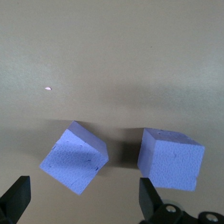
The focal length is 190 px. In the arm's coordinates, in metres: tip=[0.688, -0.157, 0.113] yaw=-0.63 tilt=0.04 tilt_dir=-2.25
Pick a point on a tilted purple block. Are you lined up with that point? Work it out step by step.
Tilted purple block: pixel (75, 157)
Going straight down, the gripper lands at: (88, 163)
Error right in the image: about -0.015 m
Error up in the image: about 0.007 m
Image right, in the arm's axes = (cos(yaw), sin(yaw)) = (cos(-0.63), sin(-0.63)) = (0.808, -0.589)
Image up, in the arm's axes = (-sin(yaw), cos(yaw)) = (0.589, 0.808)
Move = error right * image right + error up * image up = -0.015 * (0.808, -0.589) + 0.007 * (0.589, 0.808) = (-0.008, 0.014) m
Goal = tip + move = (0.688, -0.157) + (-0.008, 0.014) = (0.680, -0.143) m
Length of the move = sqrt((-0.008)^2 + 0.014^2) = 0.016 m
Lined up (within 0.02 m)? 0.016 < 0.02, so yes
